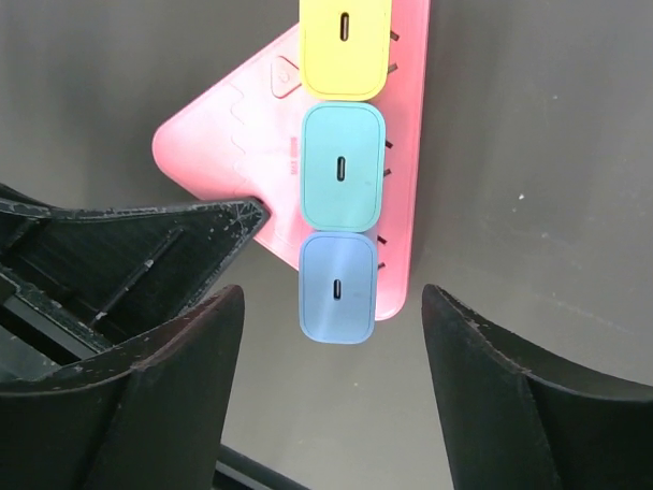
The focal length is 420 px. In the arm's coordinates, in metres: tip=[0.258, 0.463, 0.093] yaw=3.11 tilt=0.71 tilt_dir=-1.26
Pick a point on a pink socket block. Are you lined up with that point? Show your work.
Pink socket block: pixel (231, 145)
Going straight down, the gripper lands at: (333, 291)
Gap right in the image ≈ -0.055 m
Gap up in the image ≈ 0.050 m
Image right, in the arm's axes = (cos(yaw), sin(yaw)) = (cos(3.11), sin(3.11)) = (-1.000, 0.032)
Image up, in the arm's axes = (-sin(yaw), cos(yaw)) = (-0.032, -1.000)
Move = gap right * image right + gap up * image up = -0.055 * (-1.000, 0.032) + 0.050 * (-0.032, -1.000) = (0.053, -0.052) m
Goal = tip + move = (0.258, 0.463) + (0.053, -0.052) = (0.311, 0.411) m
Distance to move = sqrt(0.053^2 + (-0.052)^2) = 0.074 m
Lined up (within 0.02 m)? 0.074 >= 0.02, so no
